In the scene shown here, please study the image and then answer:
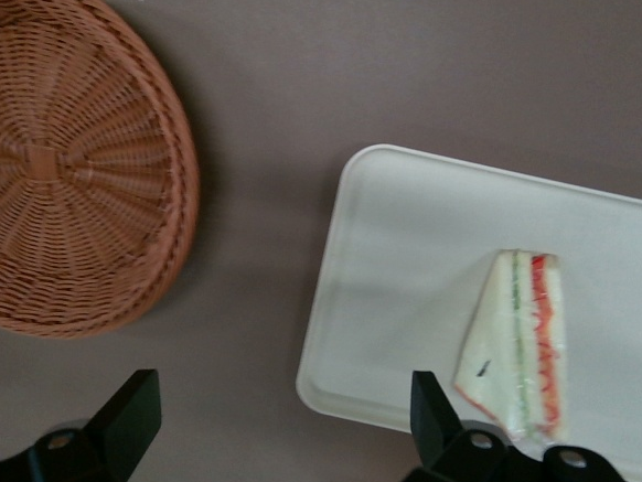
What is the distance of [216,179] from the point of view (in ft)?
1.207

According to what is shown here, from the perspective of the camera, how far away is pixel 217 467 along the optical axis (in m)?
0.468

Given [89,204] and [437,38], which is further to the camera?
[89,204]

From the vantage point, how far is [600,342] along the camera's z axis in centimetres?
38.5

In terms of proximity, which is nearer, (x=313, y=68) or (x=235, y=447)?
(x=313, y=68)

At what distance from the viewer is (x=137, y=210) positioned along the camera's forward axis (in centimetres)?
36.8

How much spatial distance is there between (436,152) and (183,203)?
0.665 ft

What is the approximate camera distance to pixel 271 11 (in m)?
0.326

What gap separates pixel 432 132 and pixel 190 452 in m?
0.412

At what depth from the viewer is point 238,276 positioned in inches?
15.54

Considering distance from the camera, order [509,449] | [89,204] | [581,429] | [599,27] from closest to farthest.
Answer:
[509,449] → [599,27] → [89,204] → [581,429]

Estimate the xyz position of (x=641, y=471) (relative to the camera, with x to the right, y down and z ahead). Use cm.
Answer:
(31.6, 22.7, 42.2)

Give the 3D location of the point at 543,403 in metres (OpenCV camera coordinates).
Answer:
(0.155, 0.113, 0.297)

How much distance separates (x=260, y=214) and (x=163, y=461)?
310 millimetres

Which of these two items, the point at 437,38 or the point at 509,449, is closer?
the point at 509,449

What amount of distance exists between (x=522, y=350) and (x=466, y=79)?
0.211 m

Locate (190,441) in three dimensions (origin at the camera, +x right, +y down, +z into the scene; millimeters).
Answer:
(-141, 217, 460)

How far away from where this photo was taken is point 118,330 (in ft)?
1.391

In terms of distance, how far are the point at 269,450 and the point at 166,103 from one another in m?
0.361

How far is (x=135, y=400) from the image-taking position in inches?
5.03

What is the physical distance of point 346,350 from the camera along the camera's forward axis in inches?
16.09

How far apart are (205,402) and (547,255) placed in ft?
1.172

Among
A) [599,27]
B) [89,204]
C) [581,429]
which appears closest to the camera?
[599,27]
